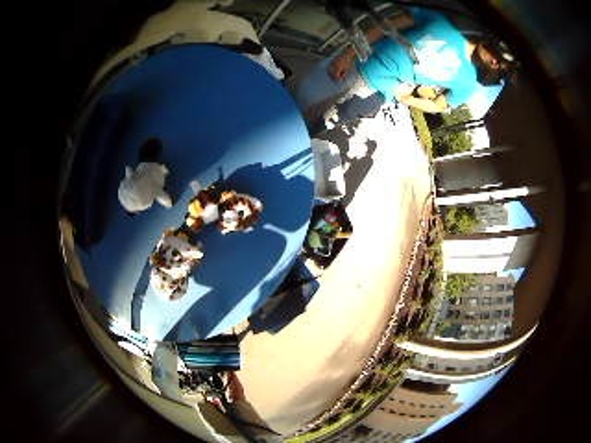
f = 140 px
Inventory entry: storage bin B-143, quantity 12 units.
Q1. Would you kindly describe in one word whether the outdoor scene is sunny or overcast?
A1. Sunny

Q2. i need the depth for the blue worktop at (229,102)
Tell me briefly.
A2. 0.34 metres from the camera.

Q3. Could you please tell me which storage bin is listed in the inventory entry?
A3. The storage bin listed is B-143.

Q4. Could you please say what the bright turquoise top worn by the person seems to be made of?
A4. It seems to be made of fabric.

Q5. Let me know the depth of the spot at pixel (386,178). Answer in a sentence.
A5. The camera is 2.93 metres from the spot at pixel (386,178).

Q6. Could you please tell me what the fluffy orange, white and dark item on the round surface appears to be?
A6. It appears to be a plush toy animal.

